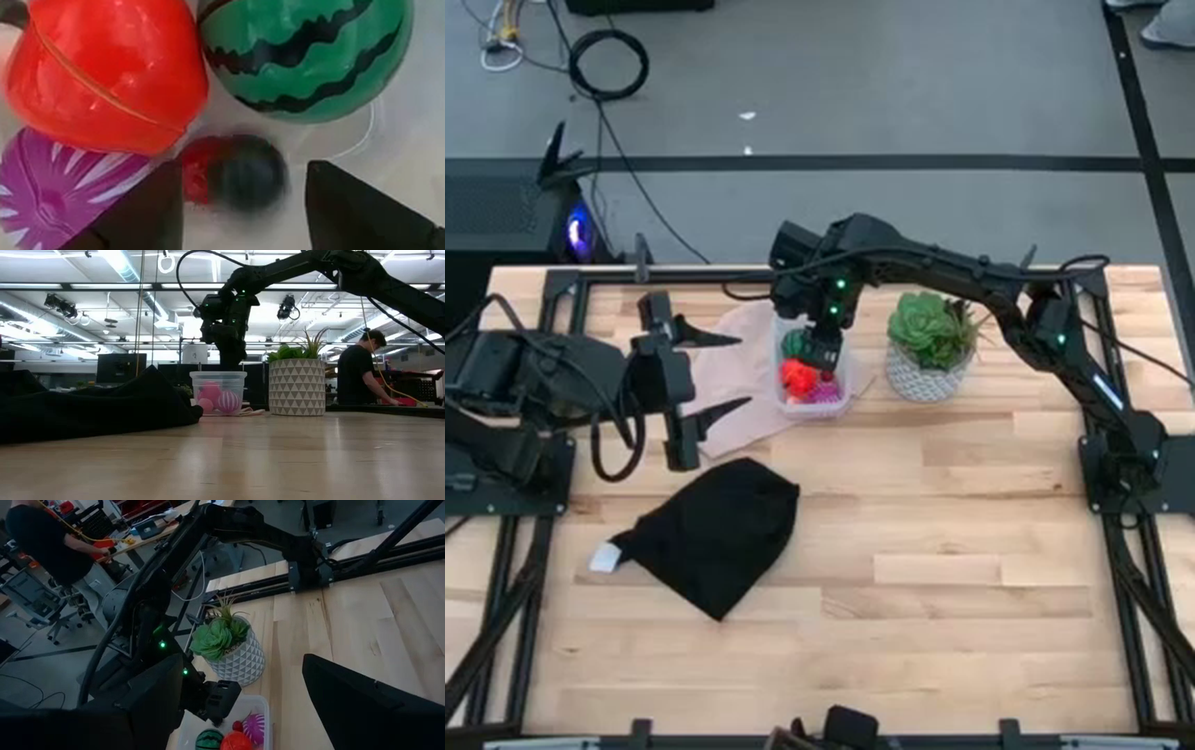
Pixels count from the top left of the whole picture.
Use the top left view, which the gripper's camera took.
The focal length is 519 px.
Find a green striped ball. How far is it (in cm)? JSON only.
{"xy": [306, 14], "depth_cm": 12.1}
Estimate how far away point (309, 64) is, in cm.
12.3
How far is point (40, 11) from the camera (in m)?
0.13
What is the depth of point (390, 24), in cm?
12.6
